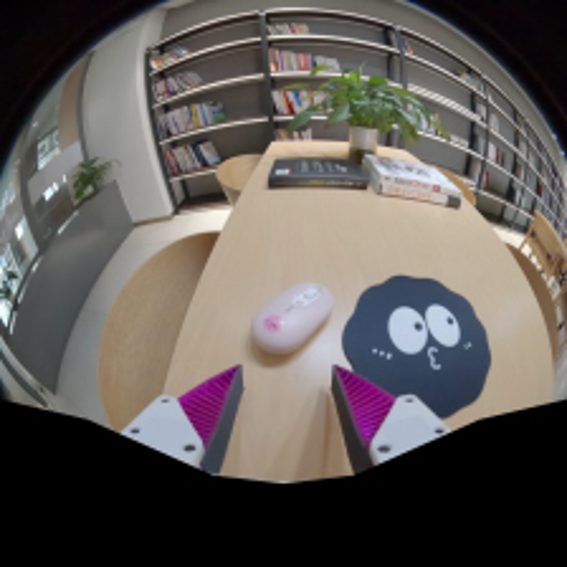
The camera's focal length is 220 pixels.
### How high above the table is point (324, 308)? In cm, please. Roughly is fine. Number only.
2

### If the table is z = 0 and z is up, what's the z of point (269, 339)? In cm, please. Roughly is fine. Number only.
3

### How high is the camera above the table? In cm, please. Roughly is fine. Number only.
22

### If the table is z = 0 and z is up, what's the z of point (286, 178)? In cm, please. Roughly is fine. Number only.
3

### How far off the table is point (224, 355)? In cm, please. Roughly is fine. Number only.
0

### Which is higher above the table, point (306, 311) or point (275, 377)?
point (306, 311)

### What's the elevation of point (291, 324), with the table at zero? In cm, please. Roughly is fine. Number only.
3

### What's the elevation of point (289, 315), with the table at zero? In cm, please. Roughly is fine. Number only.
3

